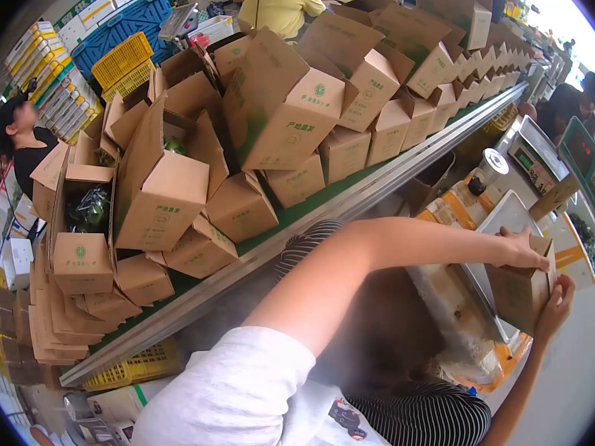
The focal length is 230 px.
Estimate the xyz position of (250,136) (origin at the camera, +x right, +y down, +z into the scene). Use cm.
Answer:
(-6.2, -11.3, 28.0)

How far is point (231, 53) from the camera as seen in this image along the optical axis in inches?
11.86

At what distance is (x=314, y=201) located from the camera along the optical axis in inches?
19.10

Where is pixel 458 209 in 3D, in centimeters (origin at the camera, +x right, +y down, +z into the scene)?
(43.8, -3.8, 50.7)

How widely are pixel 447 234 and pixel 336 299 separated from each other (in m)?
0.148

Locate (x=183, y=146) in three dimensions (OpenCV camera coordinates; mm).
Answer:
(-185, -124, 325)

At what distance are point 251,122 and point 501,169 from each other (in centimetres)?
58.7

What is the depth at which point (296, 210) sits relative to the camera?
1.585 feet

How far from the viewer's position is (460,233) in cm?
22.0

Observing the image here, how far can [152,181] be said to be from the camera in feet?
0.652

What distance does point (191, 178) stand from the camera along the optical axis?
0.247m

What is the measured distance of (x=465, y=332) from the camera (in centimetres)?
38.3

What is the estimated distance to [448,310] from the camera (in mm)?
422

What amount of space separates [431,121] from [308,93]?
1.247ft

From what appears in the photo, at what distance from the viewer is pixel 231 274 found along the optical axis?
0.436m

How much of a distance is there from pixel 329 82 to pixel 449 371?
806 millimetres
